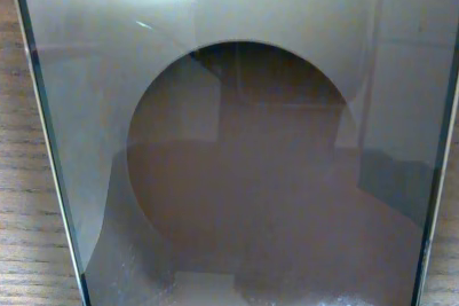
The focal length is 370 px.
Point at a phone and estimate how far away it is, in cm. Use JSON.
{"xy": [247, 114], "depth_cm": 7.7}
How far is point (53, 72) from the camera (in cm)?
7.5
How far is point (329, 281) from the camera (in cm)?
9.2
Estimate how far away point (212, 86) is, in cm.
7.5
